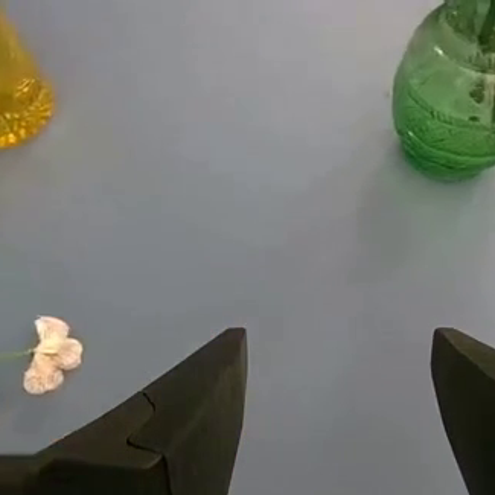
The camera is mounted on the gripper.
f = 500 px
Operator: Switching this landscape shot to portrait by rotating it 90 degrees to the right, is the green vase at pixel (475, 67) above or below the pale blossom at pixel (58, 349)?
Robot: below
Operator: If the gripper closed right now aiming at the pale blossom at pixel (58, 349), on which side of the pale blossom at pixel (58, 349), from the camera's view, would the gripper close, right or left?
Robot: right
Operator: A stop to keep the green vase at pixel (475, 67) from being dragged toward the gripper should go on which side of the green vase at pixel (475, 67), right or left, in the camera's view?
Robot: left
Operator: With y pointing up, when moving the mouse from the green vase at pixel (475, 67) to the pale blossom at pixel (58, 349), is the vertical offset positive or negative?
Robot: negative
